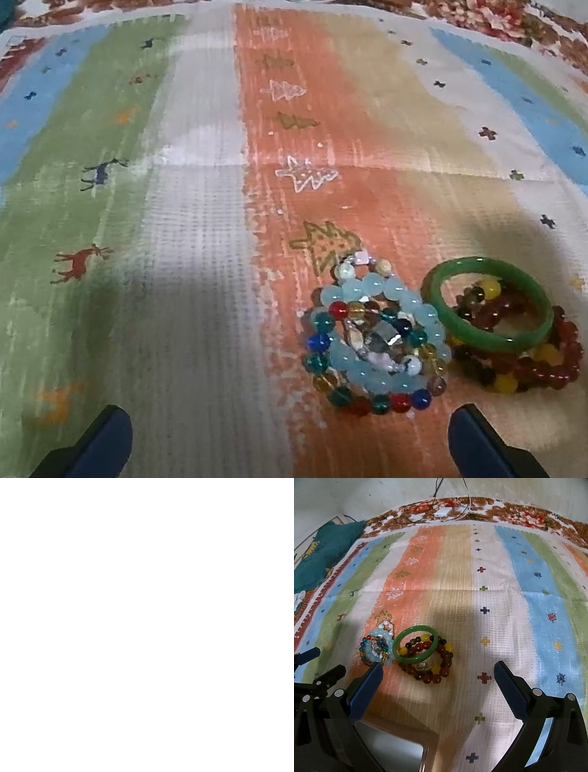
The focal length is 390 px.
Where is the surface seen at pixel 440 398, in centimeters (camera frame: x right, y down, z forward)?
(7.1, 7.4, 16.7)

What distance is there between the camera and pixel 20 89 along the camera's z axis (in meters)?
0.349

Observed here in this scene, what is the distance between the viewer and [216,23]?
1.520ft

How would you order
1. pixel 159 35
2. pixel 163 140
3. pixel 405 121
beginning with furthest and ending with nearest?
pixel 159 35, pixel 405 121, pixel 163 140

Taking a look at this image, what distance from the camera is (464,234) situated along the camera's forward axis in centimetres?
24.5

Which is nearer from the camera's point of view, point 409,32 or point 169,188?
point 169,188

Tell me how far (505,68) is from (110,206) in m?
0.595

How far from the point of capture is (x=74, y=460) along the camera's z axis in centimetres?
6.7

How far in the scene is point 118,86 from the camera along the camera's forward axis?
0.341 metres

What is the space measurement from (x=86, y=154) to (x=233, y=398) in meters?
0.217

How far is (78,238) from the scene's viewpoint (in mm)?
209

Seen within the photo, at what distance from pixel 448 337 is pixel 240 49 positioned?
37.5 centimetres

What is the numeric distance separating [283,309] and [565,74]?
0.805m

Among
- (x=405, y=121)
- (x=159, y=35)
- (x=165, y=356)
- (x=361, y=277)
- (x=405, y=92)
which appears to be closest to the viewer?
(x=165, y=356)

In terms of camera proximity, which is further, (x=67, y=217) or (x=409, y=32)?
(x=409, y=32)

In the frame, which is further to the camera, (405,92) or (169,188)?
(405,92)

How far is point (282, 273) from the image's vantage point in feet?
0.674

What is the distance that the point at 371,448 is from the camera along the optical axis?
0.148 meters

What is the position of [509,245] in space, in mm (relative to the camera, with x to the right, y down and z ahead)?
(151, 0, 245)

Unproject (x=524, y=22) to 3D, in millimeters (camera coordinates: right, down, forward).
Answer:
(544, -548, 717)

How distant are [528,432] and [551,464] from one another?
0.023 metres

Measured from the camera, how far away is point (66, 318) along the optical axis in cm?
17.2

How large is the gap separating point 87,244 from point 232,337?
0.106 metres
